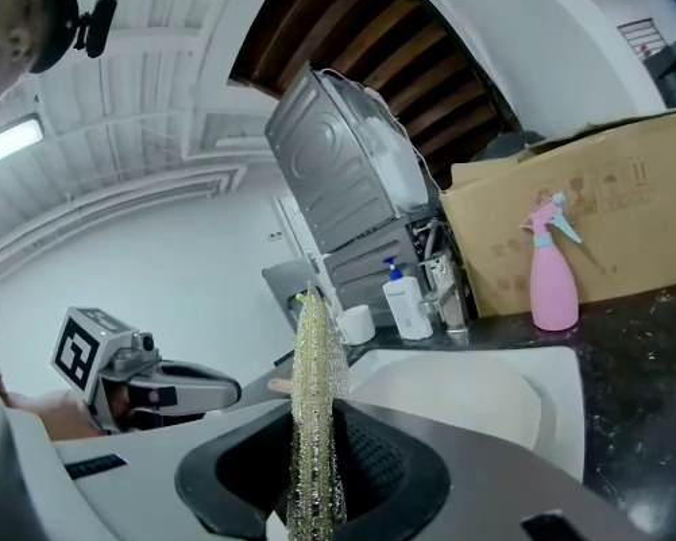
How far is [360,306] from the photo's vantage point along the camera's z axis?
59.7cm

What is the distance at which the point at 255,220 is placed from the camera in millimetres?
2438

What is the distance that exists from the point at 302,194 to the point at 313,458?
1084 millimetres

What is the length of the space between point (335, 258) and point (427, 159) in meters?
1.773

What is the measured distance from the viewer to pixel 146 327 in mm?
1394

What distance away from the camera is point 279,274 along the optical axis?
226.1 centimetres

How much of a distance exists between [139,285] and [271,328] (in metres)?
1.466

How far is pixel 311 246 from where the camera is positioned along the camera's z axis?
2809 mm

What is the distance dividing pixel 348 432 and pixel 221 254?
94.18 inches

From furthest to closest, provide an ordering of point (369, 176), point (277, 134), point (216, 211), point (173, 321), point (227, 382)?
point (216, 211) → point (173, 321) → point (277, 134) → point (369, 176) → point (227, 382)

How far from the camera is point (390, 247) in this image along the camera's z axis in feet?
2.635

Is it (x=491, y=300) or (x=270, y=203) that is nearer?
(x=491, y=300)

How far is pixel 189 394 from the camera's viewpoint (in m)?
0.126

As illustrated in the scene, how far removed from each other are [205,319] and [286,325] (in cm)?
91.2

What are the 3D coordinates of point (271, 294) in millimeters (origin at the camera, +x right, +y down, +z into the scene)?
(-774, 277, 2289)

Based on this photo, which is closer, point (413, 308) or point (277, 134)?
point (413, 308)

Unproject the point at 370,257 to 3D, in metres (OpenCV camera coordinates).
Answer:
(0.139, -0.059, 0.879)

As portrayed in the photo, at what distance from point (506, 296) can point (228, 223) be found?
2548mm

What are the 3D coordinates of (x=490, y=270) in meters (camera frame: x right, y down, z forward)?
(0.311, -0.007, 0.370)

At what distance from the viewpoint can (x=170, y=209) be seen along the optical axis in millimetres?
1823

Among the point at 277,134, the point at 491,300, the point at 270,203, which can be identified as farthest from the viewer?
the point at 270,203

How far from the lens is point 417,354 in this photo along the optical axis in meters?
0.418

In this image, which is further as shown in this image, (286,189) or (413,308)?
(286,189)
